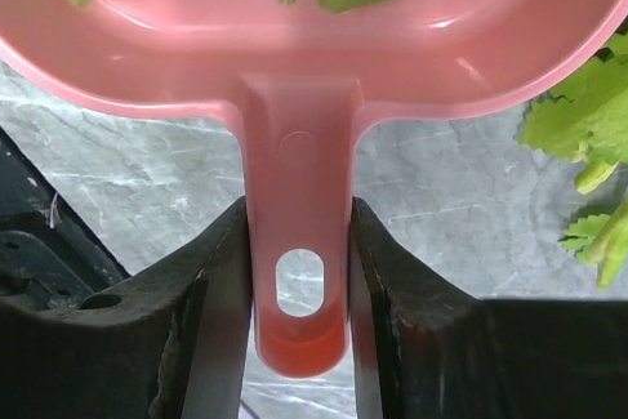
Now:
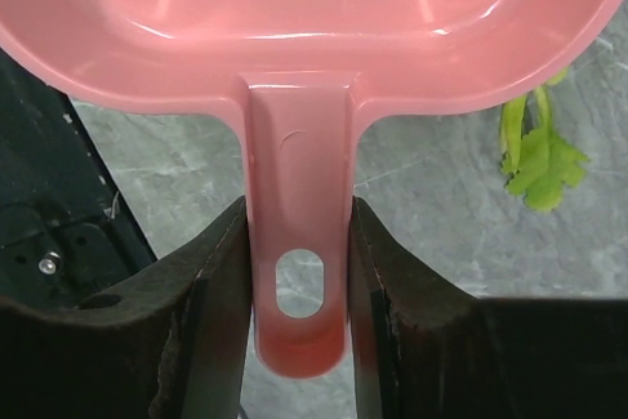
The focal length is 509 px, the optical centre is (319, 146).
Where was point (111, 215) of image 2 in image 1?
[50, 218]
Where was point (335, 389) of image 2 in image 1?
hidden
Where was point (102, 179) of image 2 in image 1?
[32, 181]
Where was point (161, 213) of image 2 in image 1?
[118, 219]
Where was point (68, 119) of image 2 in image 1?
out of view
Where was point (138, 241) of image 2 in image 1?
[90, 242]
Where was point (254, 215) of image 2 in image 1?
on the gripper
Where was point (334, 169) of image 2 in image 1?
moved
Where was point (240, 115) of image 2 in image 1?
moved
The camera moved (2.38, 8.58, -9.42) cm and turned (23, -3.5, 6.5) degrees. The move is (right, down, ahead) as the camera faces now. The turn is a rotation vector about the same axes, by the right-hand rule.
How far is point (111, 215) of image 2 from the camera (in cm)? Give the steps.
Match in image 1: (50, 218)
Lens distortion: small
With the camera's turn undone = (50, 218) rotated by (-23, 3.5, -6.5) degrees = (72, 481)
Shift in y = 481 - 215 = 266 px
Pixels from centre = 481 - 146 = 335 px
Depth = (focal length * move down - pixels from centre * move ahead) / shift = (509 * 8.58 - 335 * (-9.42)) / 266 = (4367.22 - (-3155.7)) / 266 = 7522.92 / 266 = 28.3 cm
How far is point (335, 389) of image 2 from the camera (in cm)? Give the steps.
Match in image 1: hidden, so can't triangulate
Estimated depth: about 33.2 cm
